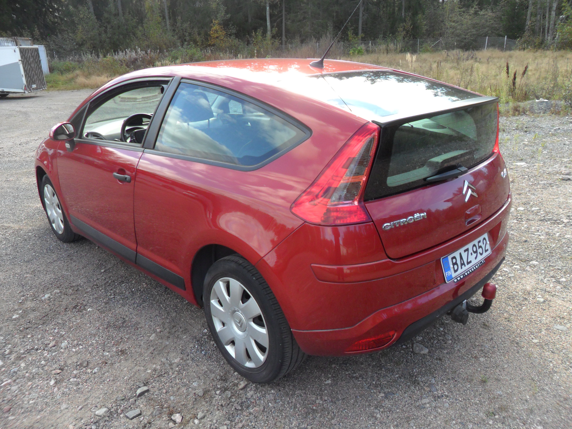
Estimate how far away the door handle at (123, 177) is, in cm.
264.2
